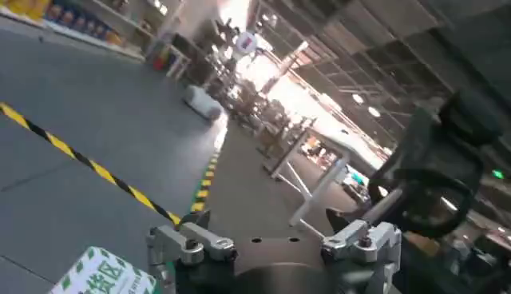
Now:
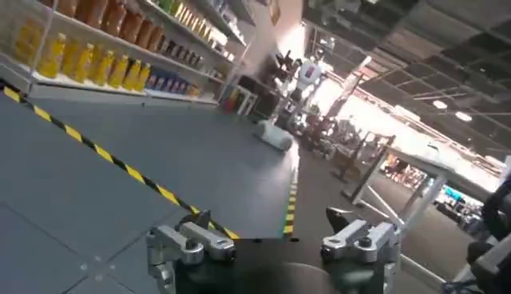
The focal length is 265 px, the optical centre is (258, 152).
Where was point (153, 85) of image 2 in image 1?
[57, 17]
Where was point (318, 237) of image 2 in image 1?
[231, 204]
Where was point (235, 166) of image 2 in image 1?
[154, 127]
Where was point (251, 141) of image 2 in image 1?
[178, 105]
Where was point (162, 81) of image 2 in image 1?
[71, 17]
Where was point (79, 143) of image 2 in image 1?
out of view
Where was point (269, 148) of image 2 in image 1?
[195, 115]
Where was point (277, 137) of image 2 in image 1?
[206, 104]
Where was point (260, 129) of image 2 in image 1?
[189, 94]
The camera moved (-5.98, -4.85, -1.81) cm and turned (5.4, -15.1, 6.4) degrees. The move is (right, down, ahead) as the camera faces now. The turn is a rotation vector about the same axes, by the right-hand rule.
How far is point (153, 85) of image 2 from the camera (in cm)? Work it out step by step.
Match in image 1: (57, 17)
Lens distortion: small
Corrected for the turn = (57, 17) rotated by (-5.4, 15.1, -6.4) degrees = (146, 79)
Shift in x = 146 − 153 = -7 px, too small to triangulate
Estimated depth ≈ 241.2 cm
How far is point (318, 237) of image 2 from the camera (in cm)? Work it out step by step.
Match in image 1: (231, 204)
Lens distortion: small
Corrected for the turn = (231, 204) rotated by (-5.4, 15.1, -6.4) degrees = (309, 230)
Shift in x = 309 − 318 = -9 px, too small to triangulate
Estimated depth ≈ 169.9 cm
